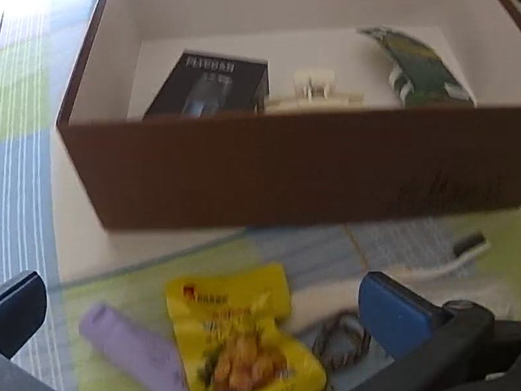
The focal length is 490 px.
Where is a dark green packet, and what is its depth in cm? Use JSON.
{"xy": [421, 63], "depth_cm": 40.9}
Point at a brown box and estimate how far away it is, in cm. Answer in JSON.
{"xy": [318, 160], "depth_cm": 28.6}
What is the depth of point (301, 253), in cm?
33.7
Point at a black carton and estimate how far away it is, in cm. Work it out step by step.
Pixel: (213, 84)
Opposite edges: (161, 85), (268, 81)
Size in the image = √((268 - 161)² + (85 - 81)²) = 107 px
Real size ≈ 8.7 cm
Depth = focal length × real size / size in the image = 490 × 8.7 / 107 = 39.8 cm
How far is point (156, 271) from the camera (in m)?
0.339
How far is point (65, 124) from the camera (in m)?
0.273
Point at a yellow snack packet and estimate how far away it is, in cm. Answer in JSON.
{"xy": [245, 346], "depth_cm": 27.0}
